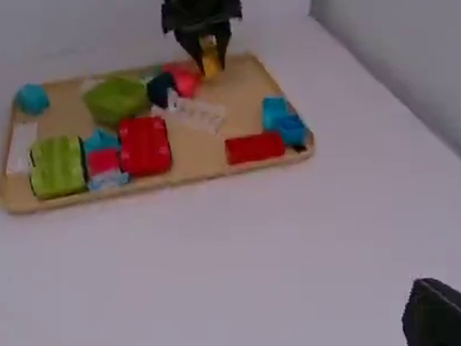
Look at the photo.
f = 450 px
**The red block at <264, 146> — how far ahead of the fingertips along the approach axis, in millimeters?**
roughly 401mm

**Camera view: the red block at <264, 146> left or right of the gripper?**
right

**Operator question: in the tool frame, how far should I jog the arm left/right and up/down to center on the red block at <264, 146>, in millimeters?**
83mm right / 160mm down

